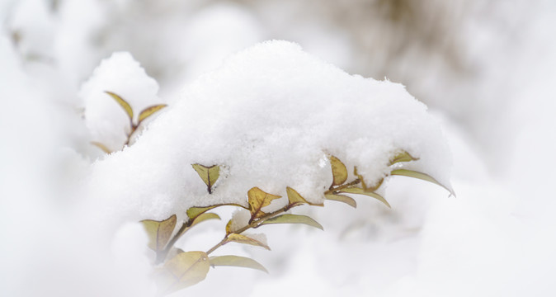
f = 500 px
**Question:** How big is the snow clump located at (260, 133) along its longest side? I need it in inches. Reply in plain English.
**Answer:** The overall length of the snow clump located at (260, 133) works out to 5.5 in.

**Question:** Tell me the width of the brown leaf located at (159, 232) in the real world. I need it in inches. Reply in plain English.
**Answer:** For the brown leaf located at (159, 232), the width is 0.5 in.

**Question:** If you measured the leaf located at (420, 176) with a tape, what would you get along its longest side? I need it in inches. Reply in plain English.
**Answer:** The physical length of the leaf located at (420, 176) comes to roughly 1.0 in.

**Question:** need distance the snow clump located at (260, 133) to the leaf located at (420, 176)
I need it in inches. Reply in plain English.
**Answer:** The actual distance between the snow clump located at (260, 133) and the leaf located at (420, 176) is close to 2.5 in.

